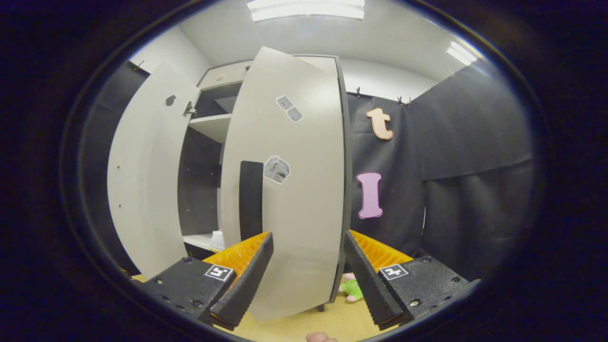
> How far from the camera would you say the spot at pixel (x=340, y=199) is?
32.8 cm, roughly.
> I need to know if the spot at pixel (x=302, y=107) is closer than 50 cm to the camera.
yes
> Am I right that the spot at pixel (x=289, y=239) is closer to the camera than the spot at pixel (x=352, y=63), or not?
yes
> Who's farther from the camera here, the spot at pixel (x=318, y=226) or the spot at pixel (x=240, y=153)?
The spot at pixel (x=318, y=226) lies farther out.
> Camera-to-spot at pixel (x=287, y=165) range?
I'd say 29.7 cm.
> Could you tell me how far apart the spot at pixel (x=289, y=239) and the spot at pixel (x=302, y=107) really are?
They're about 32.9 cm apart.
